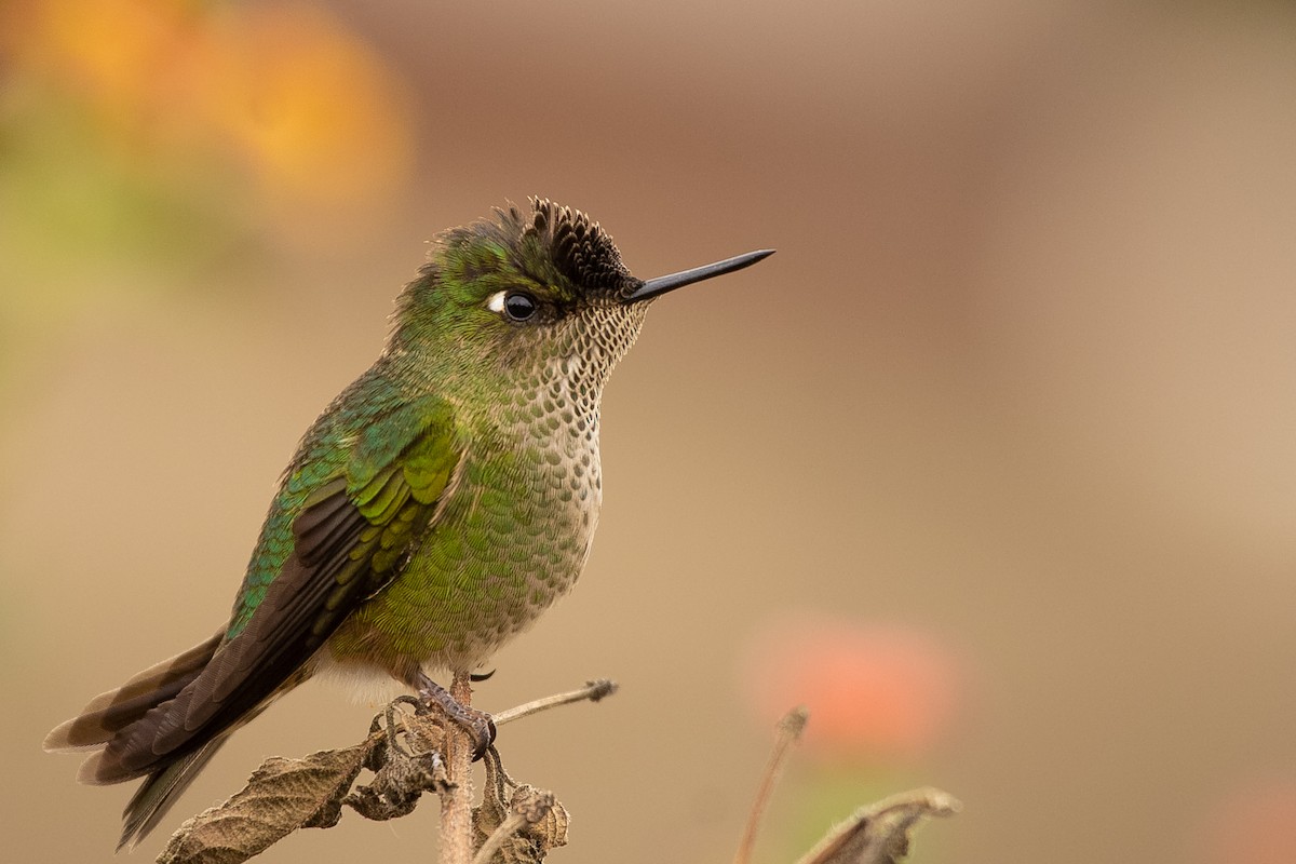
Width-wise, the green hummingbird located at (414,499) comes in at 3.2 centimeters.
The estimate for the length of the green hummingbird located at (414,499) is 9.6 centimeters.
